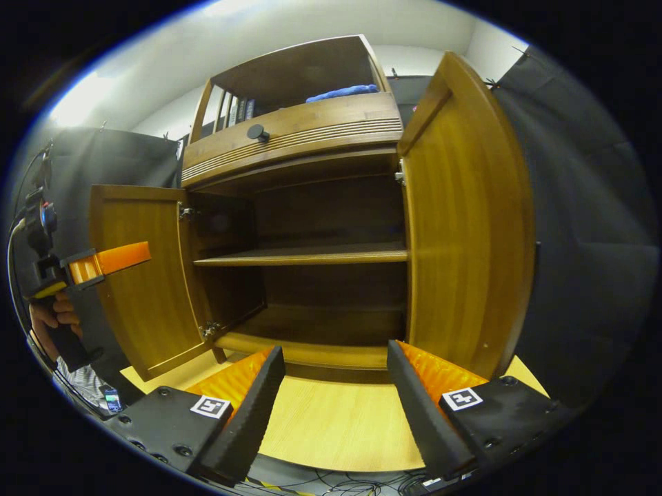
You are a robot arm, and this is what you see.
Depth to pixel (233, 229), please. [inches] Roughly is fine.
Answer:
Roughly 28 inches from the viewpoint.
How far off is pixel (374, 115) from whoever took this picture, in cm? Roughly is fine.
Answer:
36 centimeters from the camera.
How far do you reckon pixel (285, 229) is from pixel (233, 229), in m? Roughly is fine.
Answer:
Roughly 0.20 meters in a straight line.
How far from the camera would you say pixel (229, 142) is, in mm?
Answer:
About 441 millimeters from the camera.
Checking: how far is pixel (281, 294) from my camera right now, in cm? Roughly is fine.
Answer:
Roughly 89 centimeters.
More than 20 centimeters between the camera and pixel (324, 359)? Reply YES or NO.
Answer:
YES
